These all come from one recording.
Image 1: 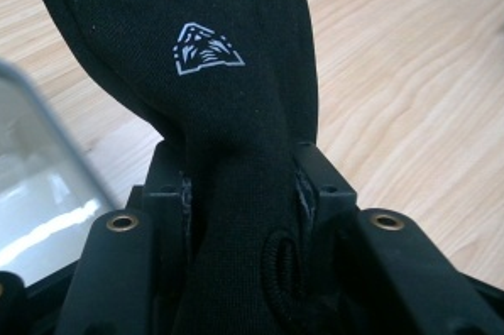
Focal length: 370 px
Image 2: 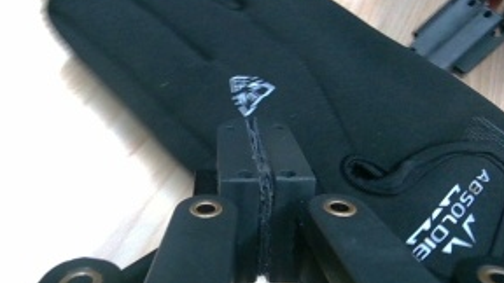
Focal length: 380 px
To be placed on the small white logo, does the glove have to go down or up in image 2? down
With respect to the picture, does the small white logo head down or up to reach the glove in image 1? down
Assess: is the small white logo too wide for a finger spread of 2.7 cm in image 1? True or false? false
